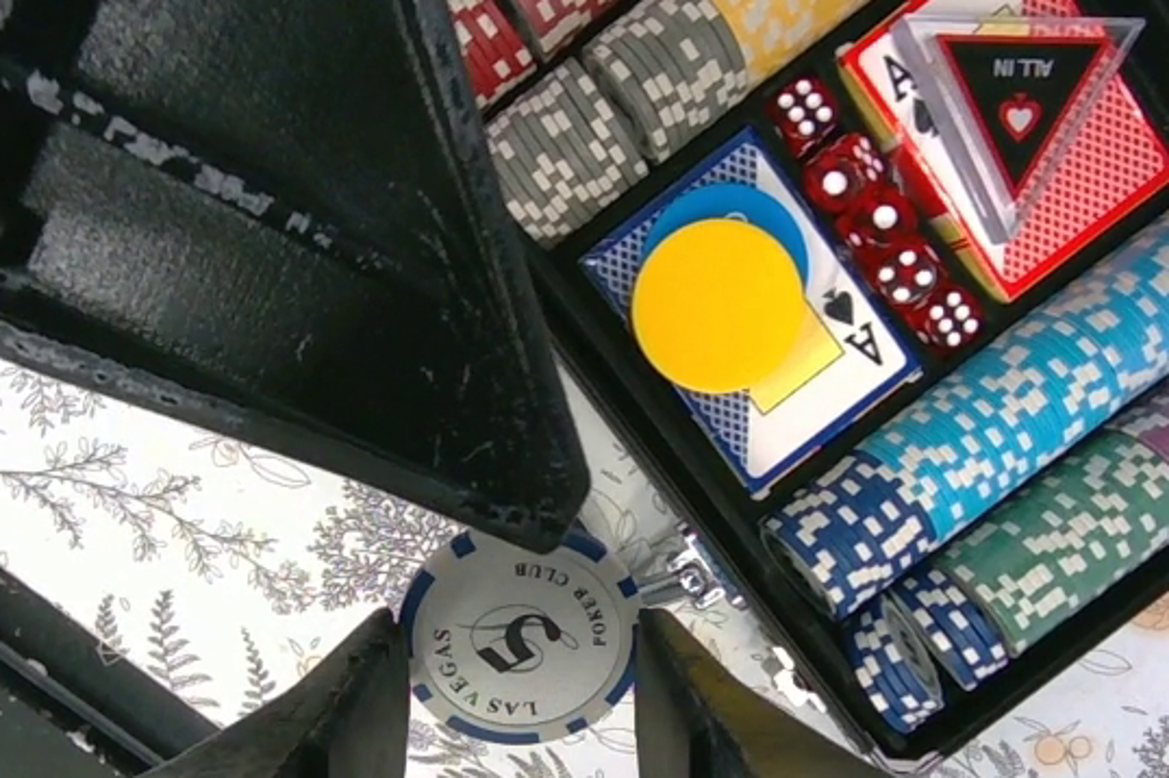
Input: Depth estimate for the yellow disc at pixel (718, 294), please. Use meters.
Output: around 0.272 meters
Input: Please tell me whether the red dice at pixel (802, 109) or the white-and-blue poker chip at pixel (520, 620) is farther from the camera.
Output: the red dice
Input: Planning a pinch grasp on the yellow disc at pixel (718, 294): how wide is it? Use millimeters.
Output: around 49 millimeters
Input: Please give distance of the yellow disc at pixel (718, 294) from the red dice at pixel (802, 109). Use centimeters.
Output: around 6.3 centimeters
